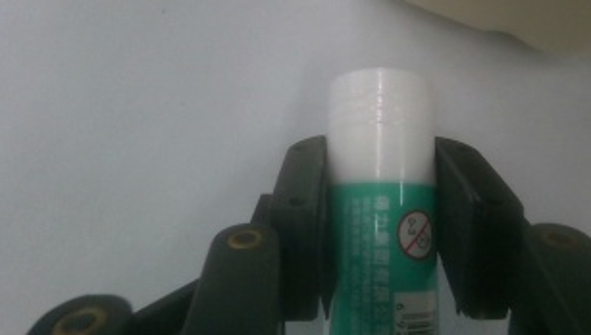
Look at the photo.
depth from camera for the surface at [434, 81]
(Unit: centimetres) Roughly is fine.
11cm.
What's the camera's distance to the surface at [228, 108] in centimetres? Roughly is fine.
12cm.
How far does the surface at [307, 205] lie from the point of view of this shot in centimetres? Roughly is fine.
7cm.
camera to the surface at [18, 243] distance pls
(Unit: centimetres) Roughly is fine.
12cm.
